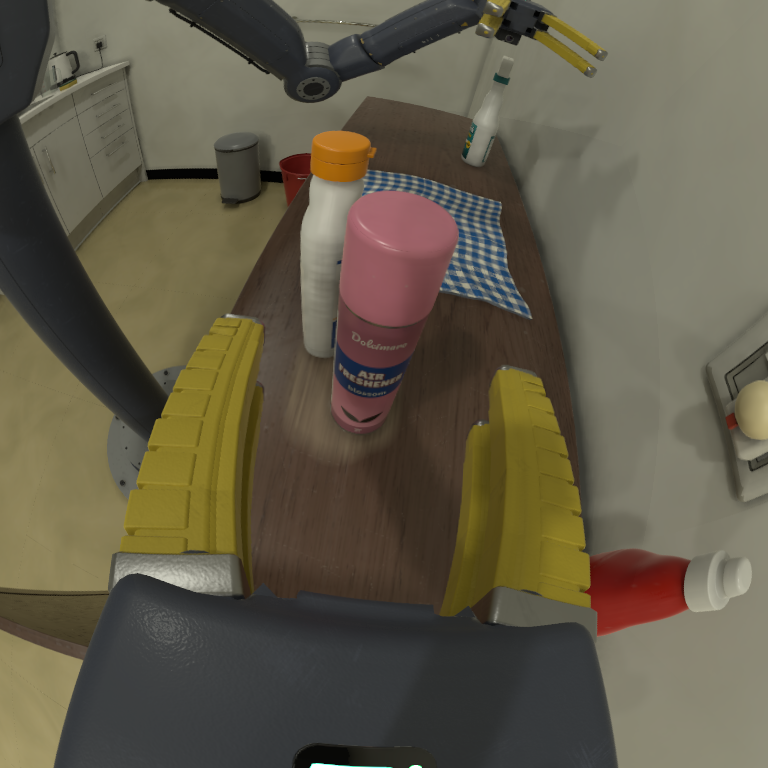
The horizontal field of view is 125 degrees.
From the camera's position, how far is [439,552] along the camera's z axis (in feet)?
0.929

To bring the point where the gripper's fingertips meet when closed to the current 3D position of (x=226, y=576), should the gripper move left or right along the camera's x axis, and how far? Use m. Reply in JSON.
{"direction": "left", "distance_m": 0.022}

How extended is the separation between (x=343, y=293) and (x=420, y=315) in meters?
0.043

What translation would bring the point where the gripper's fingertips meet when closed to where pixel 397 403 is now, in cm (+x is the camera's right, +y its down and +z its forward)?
(1.8, 1.8, 20.2)

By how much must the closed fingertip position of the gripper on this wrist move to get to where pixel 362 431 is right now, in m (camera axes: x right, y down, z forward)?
(-0.015, 0.042, 0.172)

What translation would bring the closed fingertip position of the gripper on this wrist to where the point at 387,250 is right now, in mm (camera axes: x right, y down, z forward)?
(6, -59, -4)

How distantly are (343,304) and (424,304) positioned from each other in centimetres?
4.6

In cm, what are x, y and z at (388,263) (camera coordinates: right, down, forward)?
(0.2, -5.3, 14.8)

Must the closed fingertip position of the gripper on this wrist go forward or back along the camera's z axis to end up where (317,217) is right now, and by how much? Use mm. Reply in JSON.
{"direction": "forward", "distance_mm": 75}

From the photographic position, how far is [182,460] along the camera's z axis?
0.222ft

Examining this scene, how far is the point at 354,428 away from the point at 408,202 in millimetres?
205

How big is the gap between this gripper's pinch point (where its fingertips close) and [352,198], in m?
0.150

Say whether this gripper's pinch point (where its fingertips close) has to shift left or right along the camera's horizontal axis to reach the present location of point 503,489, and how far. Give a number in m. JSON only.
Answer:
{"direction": "right", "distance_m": 0.035}

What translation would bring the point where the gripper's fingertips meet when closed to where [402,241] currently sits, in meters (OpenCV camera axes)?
(0.012, -0.063, -0.004)

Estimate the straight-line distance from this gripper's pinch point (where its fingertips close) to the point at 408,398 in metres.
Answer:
0.209

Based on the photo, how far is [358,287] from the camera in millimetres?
169

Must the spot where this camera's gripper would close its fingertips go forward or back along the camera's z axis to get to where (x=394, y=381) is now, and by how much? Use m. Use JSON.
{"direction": "forward", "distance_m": 0.102}

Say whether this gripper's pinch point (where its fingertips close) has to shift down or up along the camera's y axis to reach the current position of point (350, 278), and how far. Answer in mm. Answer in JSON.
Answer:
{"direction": "up", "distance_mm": 55}

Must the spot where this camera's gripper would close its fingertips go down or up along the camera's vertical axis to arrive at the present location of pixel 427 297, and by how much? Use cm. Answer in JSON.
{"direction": "up", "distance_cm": 4.6}

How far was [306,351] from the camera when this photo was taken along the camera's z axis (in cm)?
36.1
